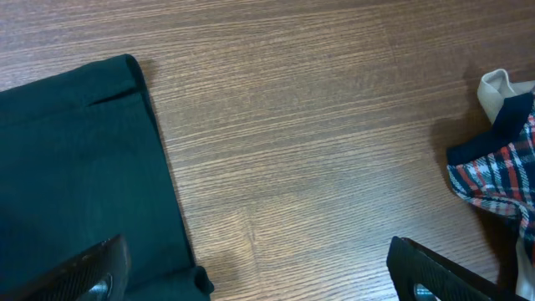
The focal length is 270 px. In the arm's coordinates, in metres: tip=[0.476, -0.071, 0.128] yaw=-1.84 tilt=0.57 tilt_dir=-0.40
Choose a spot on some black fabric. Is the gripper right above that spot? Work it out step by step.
Black fabric: pixel (489, 141)
Going straight down, the gripper lands at: (251, 213)
Gap right in the image ≈ 0.196 m
Gap up in the image ≈ 0.061 m
Image right, in the arm's axes = (cos(yaw), sin(yaw)) = (cos(-1.84), sin(-1.84)) = (-0.266, -0.964)
Image up, in the arm's axes = (-sin(yaw), cos(yaw)) = (0.964, -0.266)
Move = gap right × image right + gap up × image up = 0.196 × (-0.266, -0.964) + 0.061 × (0.964, -0.266) = (0.007, -0.205) m
Target = tip + move = (0.476, -0.071) + (0.007, -0.205) = (0.483, -0.276) m
Length of the move = √(0.007² + (-0.205)²) = 0.205 m
Lined up (within 0.02 m)? 0.205 ≥ 0.02, so no
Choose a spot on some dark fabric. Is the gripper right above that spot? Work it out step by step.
Dark fabric: pixel (88, 191)
Going straight down, the gripper lands at: (251, 213)
Gap right in the image ≈ -0.136 m
Gap up in the image ≈ 0.018 m
Image right, in the arm's axes = (cos(yaw), sin(yaw)) = (cos(-1.84), sin(-1.84)) = (-0.266, -0.964)
Image up, in the arm's axes = (-sin(yaw), cos(yaw)) = (0.964, -0.266)
Move = gap right × image right + gap up × image up = -0.136 × (-0.266, -0.964) + 0.018 × (0.964, -0.266) = (0.054, 0.126) m
Target = tip + move = (0.476, -0.071) + (0.054, 0.126) = (0.530, 0.055) m
Length of the move = √(0.054² + 0.126²) = 0.137 m
Lined up (within 0.02 m)? 0.137 ≥ 0.02, so no
